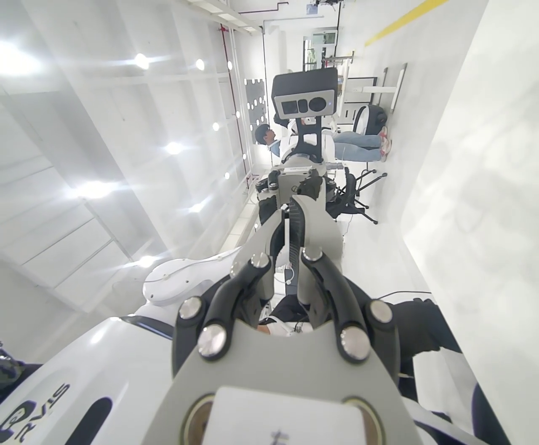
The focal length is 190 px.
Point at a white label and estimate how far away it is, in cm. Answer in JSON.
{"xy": [244, 416], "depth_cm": 4.6}
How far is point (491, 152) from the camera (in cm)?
24.0
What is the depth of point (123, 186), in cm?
284.5
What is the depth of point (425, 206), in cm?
36.7
